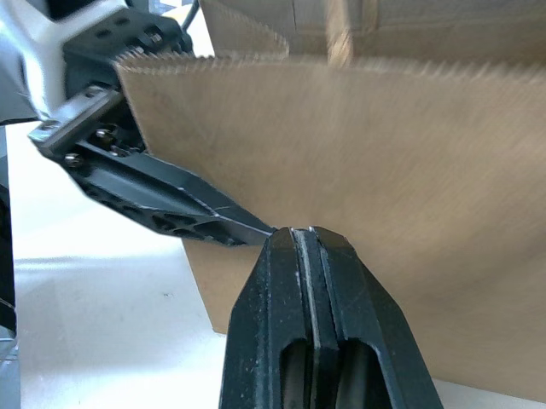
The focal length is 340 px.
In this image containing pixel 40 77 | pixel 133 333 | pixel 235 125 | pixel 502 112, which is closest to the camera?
pixel 502 112

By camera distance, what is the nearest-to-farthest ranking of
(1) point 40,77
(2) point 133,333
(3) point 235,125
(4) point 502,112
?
(4) point 502,112 → (3) point 235,125 → (1) point 40,77 → (2) point 133,333

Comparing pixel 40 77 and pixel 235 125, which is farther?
pixel 40 77

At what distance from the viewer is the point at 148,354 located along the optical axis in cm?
20.1

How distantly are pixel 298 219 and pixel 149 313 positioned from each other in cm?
15.9

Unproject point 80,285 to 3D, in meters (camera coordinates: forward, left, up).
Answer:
(0.240, 0.136, -0.058)

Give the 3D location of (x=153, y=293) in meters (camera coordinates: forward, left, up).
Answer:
(0.229, 0.079, -0.061)

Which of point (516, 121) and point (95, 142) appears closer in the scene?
point (516, 121)

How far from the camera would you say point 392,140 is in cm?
7.9

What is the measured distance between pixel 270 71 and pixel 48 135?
0.080m

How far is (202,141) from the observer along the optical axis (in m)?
0.103

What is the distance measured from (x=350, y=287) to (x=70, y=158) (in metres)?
0.098

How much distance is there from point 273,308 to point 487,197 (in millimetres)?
60

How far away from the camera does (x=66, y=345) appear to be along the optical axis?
211 millimetres

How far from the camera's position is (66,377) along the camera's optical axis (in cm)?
19.7

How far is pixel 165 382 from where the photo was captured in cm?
18.8

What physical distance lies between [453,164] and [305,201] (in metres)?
0.041

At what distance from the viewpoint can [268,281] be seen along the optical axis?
0.067 metres

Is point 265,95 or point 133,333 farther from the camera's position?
point 133,333

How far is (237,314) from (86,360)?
18.9 cm

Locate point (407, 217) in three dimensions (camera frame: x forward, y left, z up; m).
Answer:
(0.092, -0.038, -0.004)

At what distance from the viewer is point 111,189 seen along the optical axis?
109 millimetres

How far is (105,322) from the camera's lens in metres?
0.218
